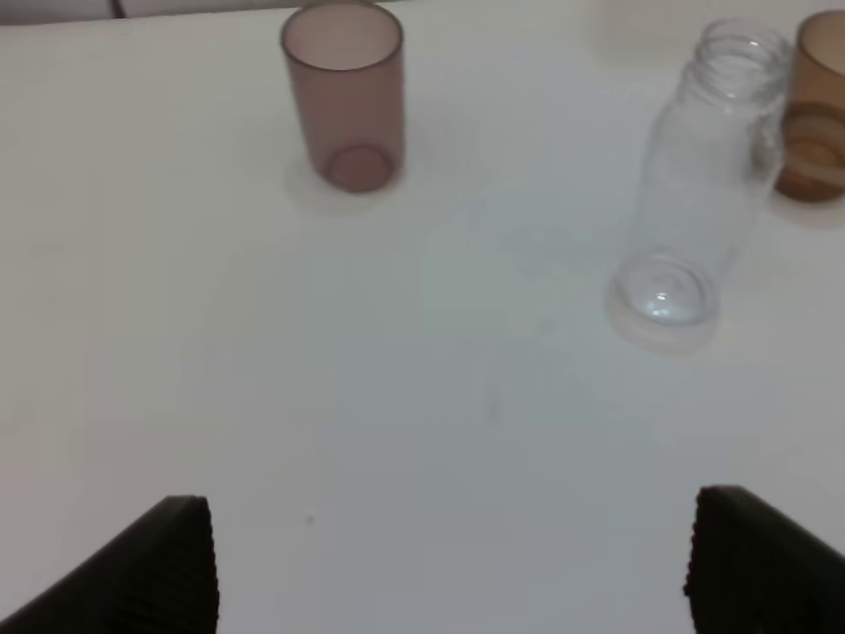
Input: How wide must the gripper open to fit around the bottle at (696, 171)? Report lengths in inches. Use a full sentence.
Output: The width across the bottle at (696, 171) works out to 2.4 inches.
Input: Next: overall length of the bottle at (696, 171). Report lengths in inches. Use a full sentence.
Output: The physical length of the bottle at (696, 171) comes to roughly 6.7 inches.
Input: Quick one: the amber cup at (816, 114) or the bottle at (696, 171), which is farther out from the camera? Use a full sentence.
Output: Of the bottle at (696, 171) and the amber cup at (816, 114), the camera is farther from the amber cup.
Input: The mauve cup at (345, 94) — depth? Report lengths in inches. Use a full sentence.
Output: The range from the camera to the mauve cup at (345, 94) is 17.9 inches.
